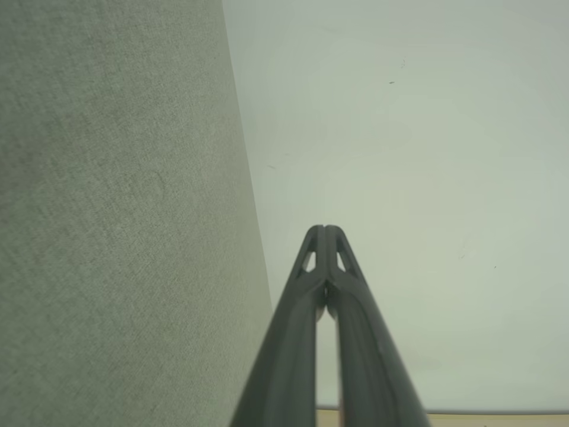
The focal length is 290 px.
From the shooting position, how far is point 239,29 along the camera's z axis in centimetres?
48.9

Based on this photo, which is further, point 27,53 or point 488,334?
point 488,334

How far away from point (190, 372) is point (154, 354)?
2.76 inches

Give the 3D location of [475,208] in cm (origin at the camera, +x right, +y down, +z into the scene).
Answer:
(45.1, -1.2, 63.7)

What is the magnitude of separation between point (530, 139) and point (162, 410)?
0.723 m

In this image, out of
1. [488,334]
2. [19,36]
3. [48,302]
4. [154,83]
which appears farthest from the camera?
[488,334]

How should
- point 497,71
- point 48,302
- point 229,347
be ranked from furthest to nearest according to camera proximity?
point 497,71, point 229,347, point 48,302

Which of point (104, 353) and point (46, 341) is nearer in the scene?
point (46, 341)

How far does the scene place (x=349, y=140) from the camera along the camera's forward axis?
58.6 centimetres

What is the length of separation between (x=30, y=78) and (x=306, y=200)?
1.941 feet

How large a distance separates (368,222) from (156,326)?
1.897 feet

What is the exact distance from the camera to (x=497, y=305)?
2.425 feet

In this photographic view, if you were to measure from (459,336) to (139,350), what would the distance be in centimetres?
89.5

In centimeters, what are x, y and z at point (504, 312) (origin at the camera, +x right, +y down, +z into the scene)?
(61.3, 27.8, 74.7)

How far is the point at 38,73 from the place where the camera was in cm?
12.3

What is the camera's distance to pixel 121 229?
175 millimetres

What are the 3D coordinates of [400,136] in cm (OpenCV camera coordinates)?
(23.9, -15.8, 56.6)

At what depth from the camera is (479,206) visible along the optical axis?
2.070ft

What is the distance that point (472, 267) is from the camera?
729mm

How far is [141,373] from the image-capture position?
8.07 inches

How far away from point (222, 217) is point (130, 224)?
0.138 metres

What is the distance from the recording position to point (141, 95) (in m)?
0.182

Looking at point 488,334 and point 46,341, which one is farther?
point 488,334
